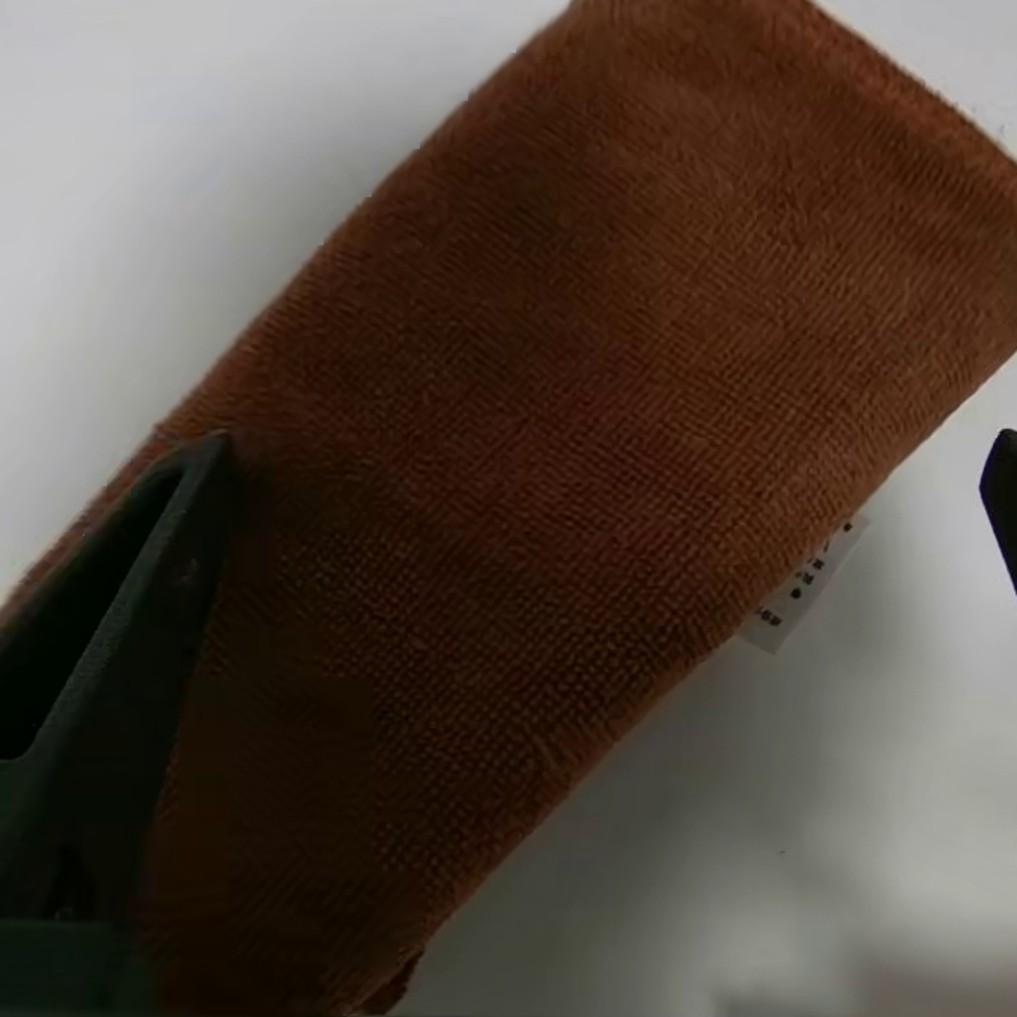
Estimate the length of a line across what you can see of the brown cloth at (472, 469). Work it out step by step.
Physical span ≈ 7.7 cm
Edges: (286, 290), (685, 673)
Span in the image = √((685 - 286)² + (673 - 290)²) = 553 px
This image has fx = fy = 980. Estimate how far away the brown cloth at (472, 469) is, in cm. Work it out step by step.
Depth = focal length × physical span / span in the image = 980 × 7.7 / 553 = 13.6 cm
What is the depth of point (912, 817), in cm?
17.0
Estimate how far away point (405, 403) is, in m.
0.134
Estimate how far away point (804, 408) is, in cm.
14.0
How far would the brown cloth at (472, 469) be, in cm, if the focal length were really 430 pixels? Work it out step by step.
Depth = focal length × physical span / span in the image = 430 × 7.7 / 553 = 6.0 cm
